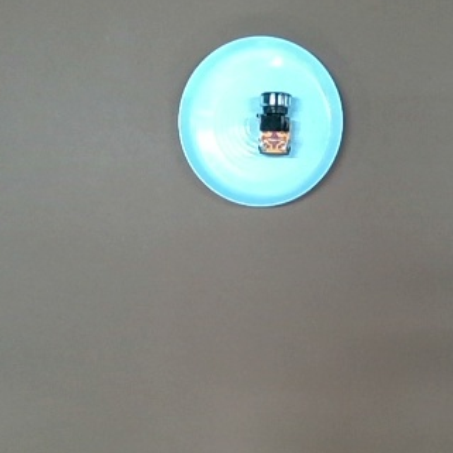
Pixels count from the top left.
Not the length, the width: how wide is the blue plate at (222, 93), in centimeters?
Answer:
18.5 cm
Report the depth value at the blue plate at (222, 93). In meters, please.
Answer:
0.616 m
